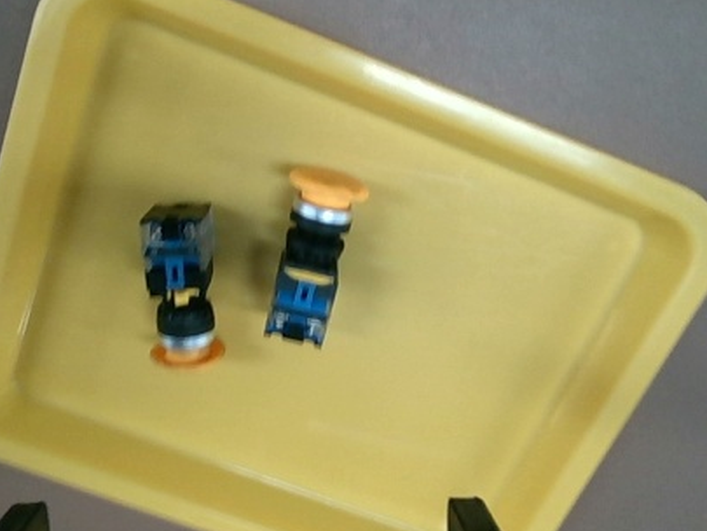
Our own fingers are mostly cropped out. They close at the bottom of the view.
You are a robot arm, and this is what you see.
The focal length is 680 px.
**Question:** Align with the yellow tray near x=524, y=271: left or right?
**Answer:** right

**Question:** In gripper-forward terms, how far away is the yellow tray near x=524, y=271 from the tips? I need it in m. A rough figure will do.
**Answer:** 0.19 metres

